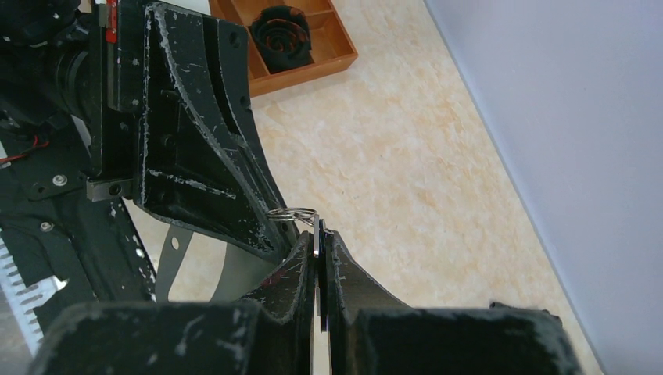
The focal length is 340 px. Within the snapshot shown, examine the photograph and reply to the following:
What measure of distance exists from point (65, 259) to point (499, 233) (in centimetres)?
72.5

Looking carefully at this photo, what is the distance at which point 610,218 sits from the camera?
0.656 meters

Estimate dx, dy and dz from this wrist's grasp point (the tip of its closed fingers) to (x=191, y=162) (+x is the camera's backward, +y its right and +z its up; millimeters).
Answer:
(-22, -67, 35)

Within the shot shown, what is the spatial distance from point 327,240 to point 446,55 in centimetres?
75.6

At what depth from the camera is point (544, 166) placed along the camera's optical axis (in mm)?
719

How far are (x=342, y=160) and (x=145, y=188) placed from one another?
16.54 inches

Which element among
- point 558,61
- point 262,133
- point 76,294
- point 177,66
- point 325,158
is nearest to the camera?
point 177,66

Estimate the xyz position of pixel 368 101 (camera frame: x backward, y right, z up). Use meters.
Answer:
(-0.626, 0.068, 0.163)

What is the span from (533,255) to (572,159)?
0.715ft

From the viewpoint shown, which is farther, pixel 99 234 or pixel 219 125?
pixel 99 234

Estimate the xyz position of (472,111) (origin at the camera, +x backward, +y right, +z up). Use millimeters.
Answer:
(-754, 315, 176)

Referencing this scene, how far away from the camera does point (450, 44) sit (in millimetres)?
782

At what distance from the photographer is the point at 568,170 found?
0.686 metres

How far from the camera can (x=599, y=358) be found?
76.2 cm

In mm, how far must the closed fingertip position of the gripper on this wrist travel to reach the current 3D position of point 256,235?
33

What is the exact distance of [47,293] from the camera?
36.1 cm

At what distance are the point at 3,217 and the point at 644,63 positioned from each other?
2.969ft

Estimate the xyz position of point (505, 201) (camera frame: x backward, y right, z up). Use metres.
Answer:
(-0.731, 0.378, -0.026)

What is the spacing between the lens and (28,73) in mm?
214

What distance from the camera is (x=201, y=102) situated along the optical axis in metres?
0.155

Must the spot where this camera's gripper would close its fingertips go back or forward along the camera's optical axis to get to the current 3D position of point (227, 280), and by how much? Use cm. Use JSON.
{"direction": "forward", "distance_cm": 3.7}

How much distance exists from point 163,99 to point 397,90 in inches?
22.36

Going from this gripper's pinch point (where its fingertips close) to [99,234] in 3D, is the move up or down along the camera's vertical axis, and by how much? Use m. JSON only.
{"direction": "down", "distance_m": 0.033}

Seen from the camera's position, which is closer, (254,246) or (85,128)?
(254,246)

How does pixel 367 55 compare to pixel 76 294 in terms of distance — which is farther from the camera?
pixel 367 55

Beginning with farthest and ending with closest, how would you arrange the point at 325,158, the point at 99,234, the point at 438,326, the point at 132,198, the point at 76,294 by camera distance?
the point at 325,158, the point at 99,234, the point at 76,294, the point at 132,198, the point at 438,326

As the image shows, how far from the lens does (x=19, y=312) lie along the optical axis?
0.349 meters
